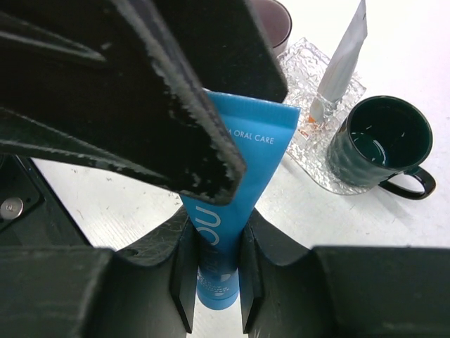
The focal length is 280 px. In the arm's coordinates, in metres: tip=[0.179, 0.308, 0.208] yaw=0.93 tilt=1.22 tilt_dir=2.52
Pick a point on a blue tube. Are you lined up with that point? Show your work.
Blue tube: at (261, 126)
Where the gripper would land if lowered vertically: (218, 202)
Offset right in the picture ~ 0.016 m
Offset up in the picture ~ 0.002 m
Picture right, in the arm's axes = (cos(yaw), sin(yaw)) = (cos(0.93), sin(0.93)) = (0.598, 0.802)
Picture up, in the arm's axes = (-sin(yaw), cos(yaw)) = (-0.802, 0.598)
Move = offset right * picture right + offset up * picture up = 0.016 * (0.598, 0.802) + 0.002 * (-0.802, 0.598) = (0.008, 0.014) m
New position = tip + move = (0.179, 0.308) + (0.008, 0.014) = (0.187, 0.322) m
Distance to move = sqrt(0.008**2 + 0.014**2) = 0.016 m
Lined up (within 0.02 m)? 0.016 < 0.02, so yes
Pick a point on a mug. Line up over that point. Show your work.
Mug: at (382, 142)
Where the gripper would land if lowered vertically: (218, 202)
Offset right in the picture ~ 0.202 m
Offset up in the picture ~ 0.123 m
Picture right, in the arm's axes = (cos(yaw), sin(yaw)) = (cos(0.93), sin(0.93)) = (0.598, 0.802)
Picture up, in the arm's axes = (-sin(yaw), cos(yaw)) = (-0.802, 0.598)
Move = offset right * picture right + offset up * picture up = 0.202 * (0.598, 0.802) + 0.123 * (-0.802, 0.598) = (0.022, 0.236) m
New position = tip + move = (0.179, 0.308) + (0.022, 0.236) = (0.201, 0.544) m
Distance to move = sqrt(0.022**2 + 0.236**2) = 0.237 m
Lined up to begin with (within 0.02 m)? 0.237 >= 0.02, so no
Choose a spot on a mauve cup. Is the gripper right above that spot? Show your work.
Mauve cup: at (274, 15)
Where the gripper would land if lowered vertically: (218, 202)
Offset right in the picture ~ 0.065 m
Offset up in the picture ~ 0.281 m
Picture right, in the arm's axes = (cos(yaw), sin(yaw)) = (cos(0.93), sin(0.93)) = (0.598, 0.802)
Picture up, in the arm's axes = (-sin(yaw), cos(yaw)) = (-0.802, 0.598)
Move = offset right * picture right + offset up * picture up = 0.065 * (0.598, 0.802) + 0.281 * (-0.802, 0.598) = (-0.186, 0.220) m
New position = tip + move = (0.179, 0.308) + (-0.186, 0.220) = (-0.007, 0.528) m
Distance to move = sqrt((-0.186)**2 + 0.220**2) = 0.288 m
Lined up (within 0.02 m)? 0.288 >= 0.02, so no
